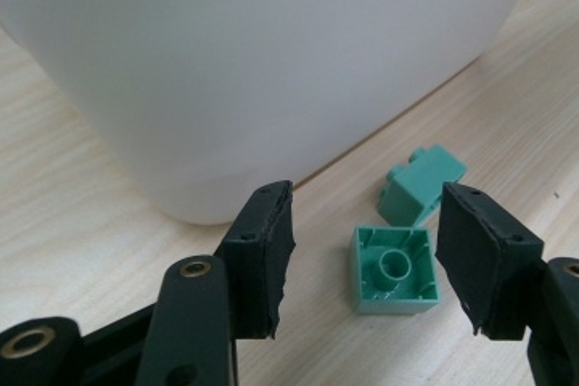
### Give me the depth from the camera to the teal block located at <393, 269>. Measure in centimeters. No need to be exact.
I'd say 15 centimeters.

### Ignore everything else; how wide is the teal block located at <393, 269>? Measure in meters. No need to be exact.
Something like 0.03 meters.

